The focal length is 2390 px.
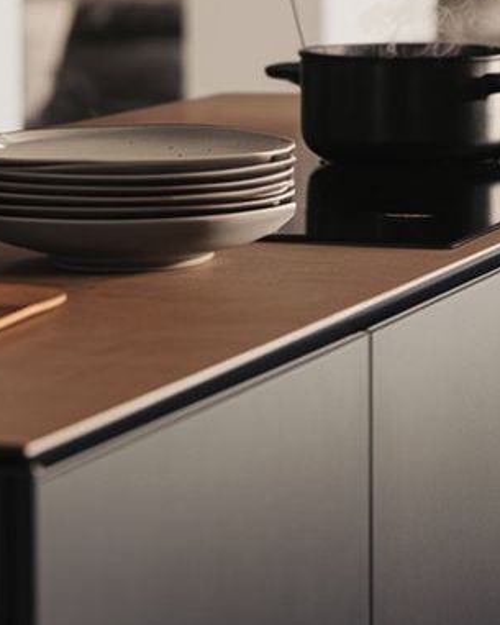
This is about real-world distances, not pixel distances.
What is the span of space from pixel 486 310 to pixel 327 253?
15cm

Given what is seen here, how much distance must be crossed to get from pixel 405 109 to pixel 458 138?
65mm

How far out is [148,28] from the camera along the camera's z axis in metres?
14.2

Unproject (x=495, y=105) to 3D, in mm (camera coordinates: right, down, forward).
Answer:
(258, -217, 2498)

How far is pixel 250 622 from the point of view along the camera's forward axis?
5.25ft

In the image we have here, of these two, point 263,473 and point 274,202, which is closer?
point 263,473

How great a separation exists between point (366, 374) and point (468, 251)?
279mm

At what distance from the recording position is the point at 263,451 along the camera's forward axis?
161cm

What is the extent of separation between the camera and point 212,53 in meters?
8.18

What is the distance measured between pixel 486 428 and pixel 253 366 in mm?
486

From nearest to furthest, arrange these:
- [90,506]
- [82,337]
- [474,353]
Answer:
1. [90,506]
2. [82,337]
3. [474,353]

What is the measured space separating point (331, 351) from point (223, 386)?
164mm

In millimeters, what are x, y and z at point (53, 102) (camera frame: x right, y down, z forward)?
(-1063, -1136, 12990)

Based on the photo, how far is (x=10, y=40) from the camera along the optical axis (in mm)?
6387

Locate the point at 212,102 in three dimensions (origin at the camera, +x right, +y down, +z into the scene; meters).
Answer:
(-0.06, -0.32, 3.63)

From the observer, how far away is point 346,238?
209 cm

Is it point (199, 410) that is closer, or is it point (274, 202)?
point (199, 410)

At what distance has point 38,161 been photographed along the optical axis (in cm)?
188

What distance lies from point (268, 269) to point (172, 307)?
0.19m

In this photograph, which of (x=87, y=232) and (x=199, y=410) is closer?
(x=199, y=410)

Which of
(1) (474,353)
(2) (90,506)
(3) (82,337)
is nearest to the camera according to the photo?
(2) (90,506)

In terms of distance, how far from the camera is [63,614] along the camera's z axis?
136 cm

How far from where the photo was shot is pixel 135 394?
145 centimetres
